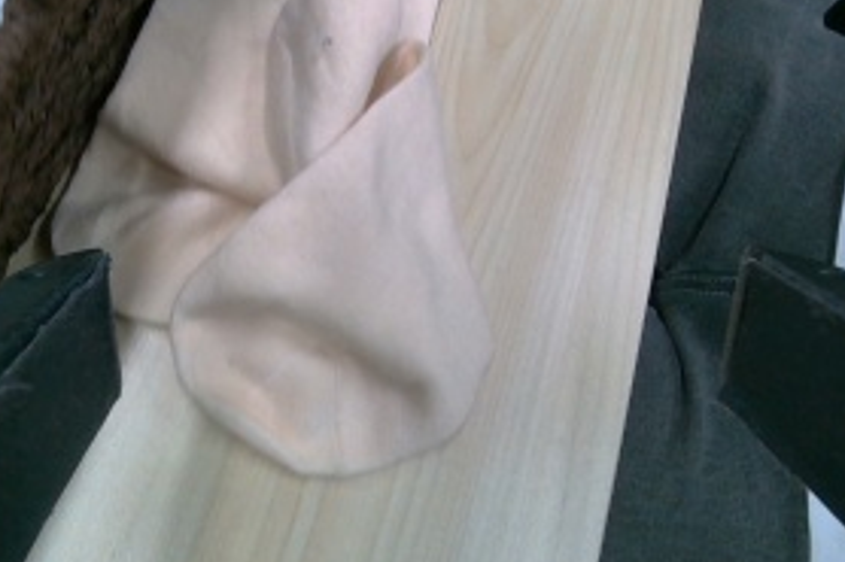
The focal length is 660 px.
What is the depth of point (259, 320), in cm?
16.1
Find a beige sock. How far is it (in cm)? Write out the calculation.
Location: (344, 338)
Edge pixels: (64, 201), (441, 155)
Apparent size = √((441 − 64)² + (201 − 155)²) = 380 px
Real size ≈ 10.1 cm
Depth = focal length × real size ÷ apparent size = 660 × 10.1 ÷ 380 = 17.5 cm
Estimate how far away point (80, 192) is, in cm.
17.5
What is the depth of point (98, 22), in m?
0.160
